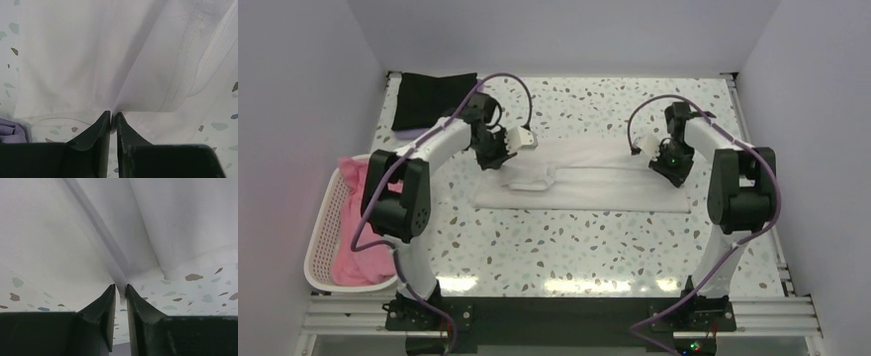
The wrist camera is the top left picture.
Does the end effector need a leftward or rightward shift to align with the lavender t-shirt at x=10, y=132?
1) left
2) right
1)
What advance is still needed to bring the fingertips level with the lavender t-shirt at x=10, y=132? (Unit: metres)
0.011 metres
